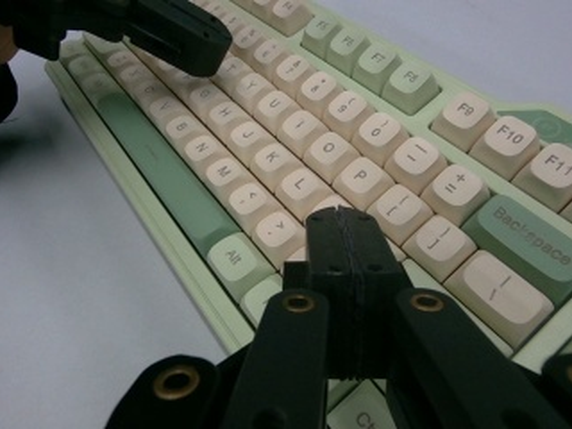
what is distance between pixel (92, 227) and pixel (33, 61)
I need it in cm. Just the number. -> 18.2
what is distance between pixel (63, 363) and pixel (412, 33)
I need it in cm. Just the number. -> 25.0
what is distance between pixel (521, 358) and pixel (413, 168)
I need it in cm. Just the number. -> 7.0
Depth reading at pixel (0, 285), in cm? Just the number. -> 19.3
Which of these is closer to the viewer: pixel (33, 61) or pixel (92, 227)? -> pixel (92, 227)
